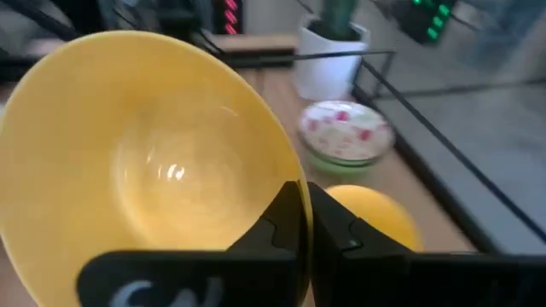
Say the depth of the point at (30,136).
about 11.4 cm
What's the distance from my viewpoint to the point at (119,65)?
about 11.3 cm
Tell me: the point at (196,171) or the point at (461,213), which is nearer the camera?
the point at (196,171)
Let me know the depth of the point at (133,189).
about 14.7 cm
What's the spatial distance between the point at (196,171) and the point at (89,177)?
about 5.3 cm
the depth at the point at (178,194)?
about 14.8 cm
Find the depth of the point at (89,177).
about 13.7 cm
